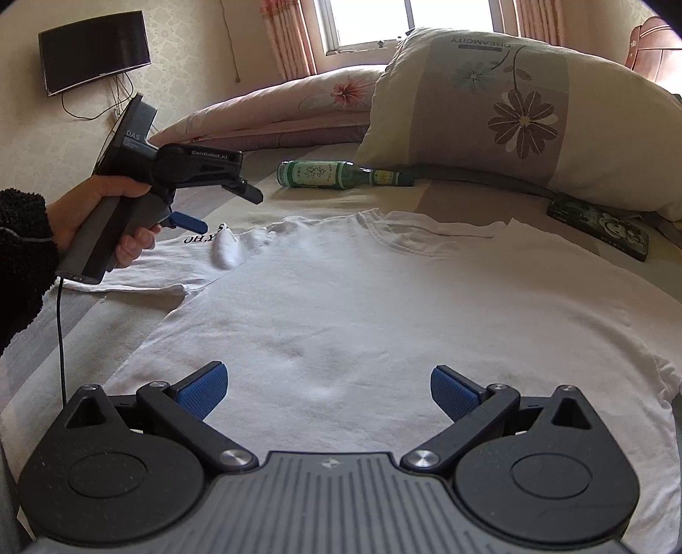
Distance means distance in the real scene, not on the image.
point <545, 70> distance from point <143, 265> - 68.6 centimetres
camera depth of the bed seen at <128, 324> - 31.2 centimetres
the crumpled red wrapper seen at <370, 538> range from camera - not in the image
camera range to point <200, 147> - 25.6 centimetres
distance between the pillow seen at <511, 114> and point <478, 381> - 38.8 centimetres
